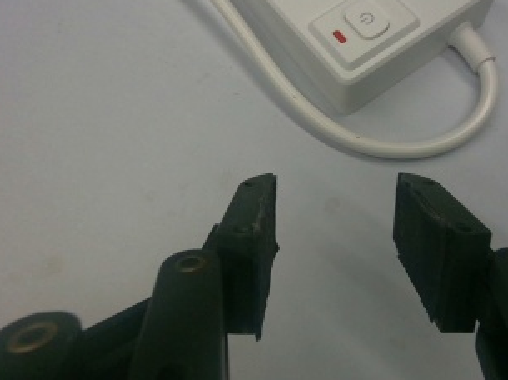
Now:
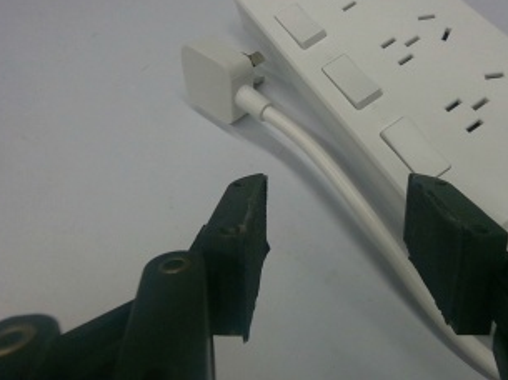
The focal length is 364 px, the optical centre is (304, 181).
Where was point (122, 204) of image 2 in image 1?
[10, 31]
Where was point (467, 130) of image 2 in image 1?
out of view
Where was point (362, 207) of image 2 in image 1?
[225, 7]
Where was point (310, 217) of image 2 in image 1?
[189, 35]
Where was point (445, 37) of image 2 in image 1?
out of view
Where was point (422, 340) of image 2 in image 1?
[277, 123]
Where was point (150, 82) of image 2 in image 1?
out of view
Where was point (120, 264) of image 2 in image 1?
[6, 81]
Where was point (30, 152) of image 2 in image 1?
out of view
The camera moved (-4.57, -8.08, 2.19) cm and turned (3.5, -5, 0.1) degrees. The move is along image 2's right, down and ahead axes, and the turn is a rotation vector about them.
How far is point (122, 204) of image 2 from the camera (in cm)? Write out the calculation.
Same point in image 1: (10, 31)
Lens distortion: small
Corrected for the turn = (10, 31) rotated by (-3.5, 5, -0.1) degrees = (64, 65)
Parallax in y = 65 − 204 = -139 px
Pixels from centre = 65 − 181 = -116 px
Depth = (focal length × move down − pixels from centre × move ahead) ÷ parallax = (364 × (-8.08) − (-116) × 2.19) ÷ (-139) = (-2941.12 − (-254.04)) ÷ (-139) = -2687.08 ÷ (-139) = 19.3 cm
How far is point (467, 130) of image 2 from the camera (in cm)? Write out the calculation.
Same point in image 1: out of view, so can't triangulate
Depth ≈ 14.8 cm
